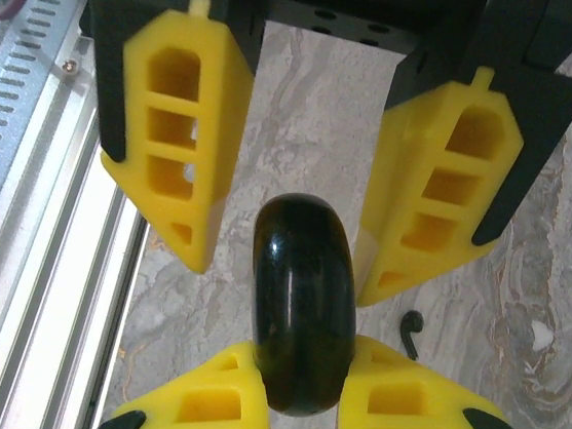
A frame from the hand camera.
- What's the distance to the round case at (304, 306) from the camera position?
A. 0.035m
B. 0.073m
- B. 0.073m
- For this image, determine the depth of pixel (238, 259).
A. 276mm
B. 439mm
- A. 276mm
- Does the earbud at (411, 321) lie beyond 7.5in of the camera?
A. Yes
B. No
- A. Yes
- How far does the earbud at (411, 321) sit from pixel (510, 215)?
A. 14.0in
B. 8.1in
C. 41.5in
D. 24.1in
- B. 8.1in
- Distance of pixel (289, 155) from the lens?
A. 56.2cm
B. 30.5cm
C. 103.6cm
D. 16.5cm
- B. 30.5cm
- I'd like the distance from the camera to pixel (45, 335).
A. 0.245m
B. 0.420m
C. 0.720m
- A. 0.245m
